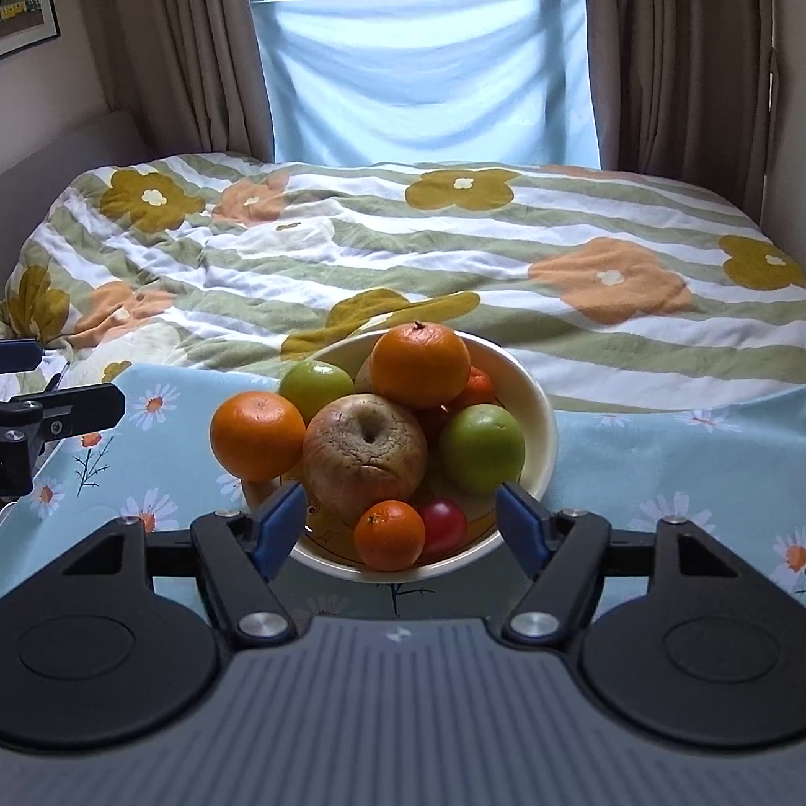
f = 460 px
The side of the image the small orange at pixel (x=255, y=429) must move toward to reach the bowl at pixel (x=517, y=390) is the right.
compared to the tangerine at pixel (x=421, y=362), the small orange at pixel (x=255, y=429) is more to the left in this shot.
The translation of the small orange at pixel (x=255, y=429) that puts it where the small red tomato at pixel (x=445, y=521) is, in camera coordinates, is 0.11 m to the right, 0.05 m down and 0.01 m back.
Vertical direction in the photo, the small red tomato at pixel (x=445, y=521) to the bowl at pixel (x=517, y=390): up.
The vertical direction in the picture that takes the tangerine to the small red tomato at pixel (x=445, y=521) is down.
